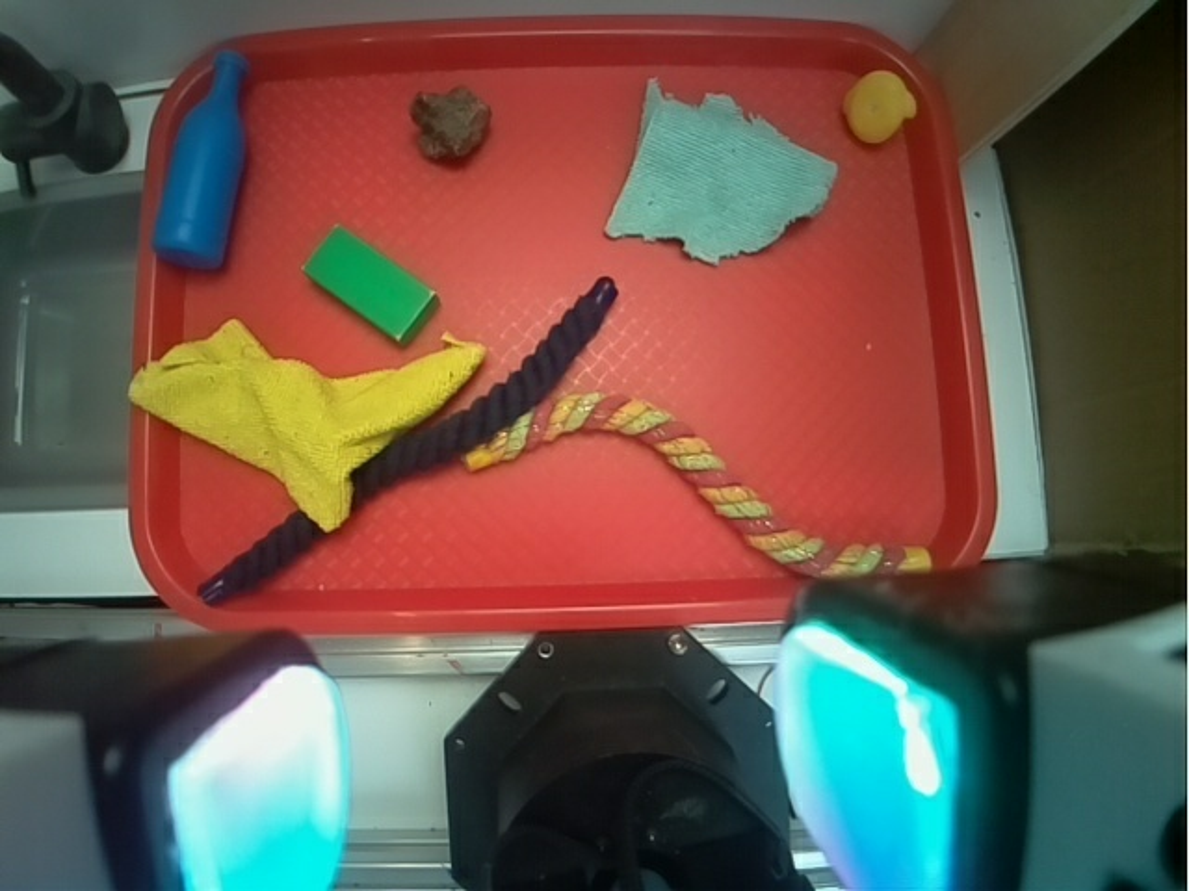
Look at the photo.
<question>How broad is the yellow toy?
A) 61 millimetres B) 37 millimetres</question>
<answer>B)</answer>
<question>what depth is the yellow toy at
A) 90 millimetres B) 306 millimetres C) 204 millimetres D) 136 millimetres</question>
<answer>B)</answer>
